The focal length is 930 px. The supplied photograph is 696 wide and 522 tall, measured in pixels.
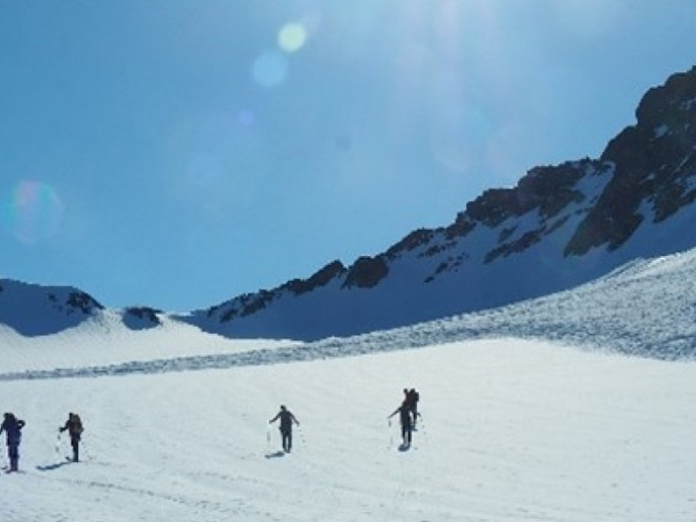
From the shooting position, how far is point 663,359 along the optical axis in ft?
162

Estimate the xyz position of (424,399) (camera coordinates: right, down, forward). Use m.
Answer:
(3.02, 5.92, 41.48)

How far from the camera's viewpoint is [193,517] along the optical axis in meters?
17.0

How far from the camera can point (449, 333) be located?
68338 millimetres

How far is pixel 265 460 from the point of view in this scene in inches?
1038

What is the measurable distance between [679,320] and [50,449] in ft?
125

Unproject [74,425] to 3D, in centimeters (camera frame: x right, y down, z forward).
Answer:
(-816, 492, 2692)

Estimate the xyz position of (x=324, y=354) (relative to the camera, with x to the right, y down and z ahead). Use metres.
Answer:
(-2.09, 7.01, 70.77)

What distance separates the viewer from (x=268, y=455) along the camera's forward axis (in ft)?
90.5

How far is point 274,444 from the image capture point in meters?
30.0

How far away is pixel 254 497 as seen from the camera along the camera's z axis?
19.6 meters

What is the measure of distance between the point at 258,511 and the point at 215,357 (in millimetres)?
57797

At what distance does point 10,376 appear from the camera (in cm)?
7212

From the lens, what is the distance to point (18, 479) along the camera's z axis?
75.8 feet
